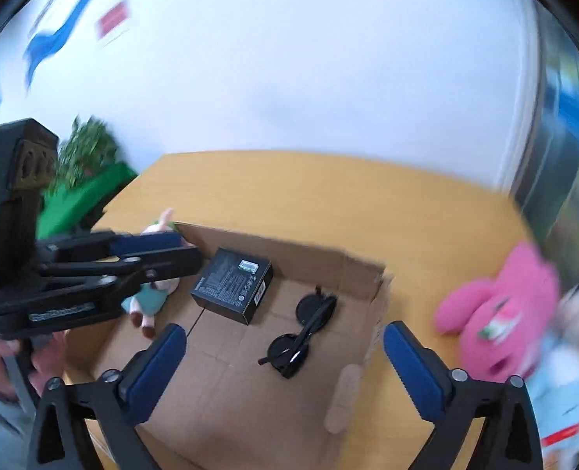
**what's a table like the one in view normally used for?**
It's normally used as a flat surface for working or putting things on.

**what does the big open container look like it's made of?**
It looks like brown cardboard.

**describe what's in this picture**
A gripper with blue-padded fingers is over an open container on a light wooden table, with a small black box, a black item with round parts and a plush toy in or by it, and a blurry pink plush off to the right.

**Check whether the distance from the camera to the surface at (x=322, y=128) exceeds 20 inches. Return a boolean.**
True

